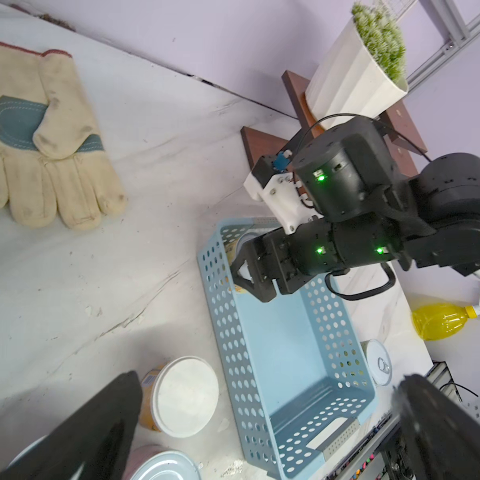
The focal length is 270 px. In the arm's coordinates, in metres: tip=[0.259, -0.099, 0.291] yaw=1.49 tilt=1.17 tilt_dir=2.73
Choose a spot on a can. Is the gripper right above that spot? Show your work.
Can: pixel (179, 385)
Going straight down, the gripper lands at: (113, 415)
Offset right in the picture ≈ 0.038 m
Offset up in the picture ≈ 0.022 m
Picture right, in the arm's axes = (cos(yaw), sin(yaw)) = (cos(1.49), sin(1.49)) = (0.081, 0.997)
Picture up, in the arm's axes = (-sin(yaw), cos(yaw)) = (-0.997, 0.081)
Move = offset right * picture right + offset up * picture up = 0.038 * (0.081, 0.997) + 0.022 * (-0.997, 0.081) = (-0.019, 0.040) m
Goal = tip + move = (0.259, -0.099) + (-0.019, 0.040) = (0.240, -0.059) m
Distance to move = sqrt((-0.019)^2 + 0.040^2) = 0.044 m
Lined up (within 0.02 m)? 0.044 >= 0.02, so no
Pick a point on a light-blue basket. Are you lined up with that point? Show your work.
Light-blue basket: pixel (299, 382)
Going straight down, the gripper lands at: (113, 415)
Offset right in the picture ≈ 0.260 m
Offset up in the picture ≈ 0.047 m
Picture right, in the arm's axes = (cos(yaw), sin(yaw)) = (cos(1.49), sin(1.49)) = (0.081, 0.997)
Picture up, in the arm's axes = (-sin(yaw), cos(yaw)) = (-0.997, 0.081)
Move = offset right * picture right + offset up * picture up = 0.260 * (0.081, 0.997) + 0.047 * (-0.997, 0.081) = (-0.026, 0.263) m
Goal = tip + move = (0.259, -0.099) + (-0.026, 0.263) = (0.233, 0.164) m
Distance to move = sqrt((-0.026)^2 + 0.263^2) = 0.264 m
Lined up (within 0.02 m)? 0.264 >= 0.02, so no
